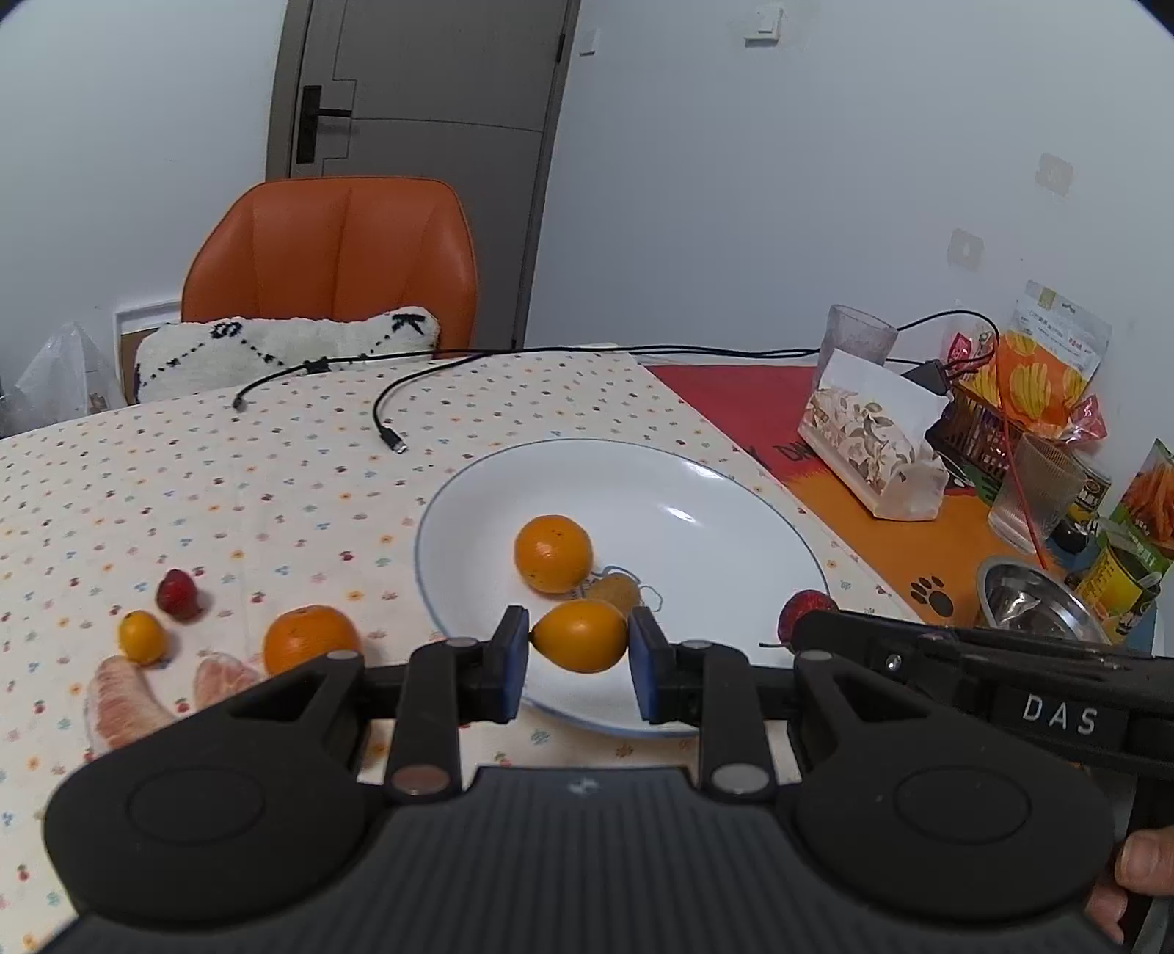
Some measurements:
**Question:** Of the red fruit at x=177, y=594 and the small orange fruit at x=552, y=548, how many sit further left in the photo than the small orange fruit at x=552, y=548: one or none?
[A] one
[B] none
**Answer:** A

**Question:** To slide the red fruit at x=177, y=594 away from the small orange fruit at x=552, y=548, which way should I push it, left or right, from the camera's view?
[A] left
[B] right
**Answer:** A

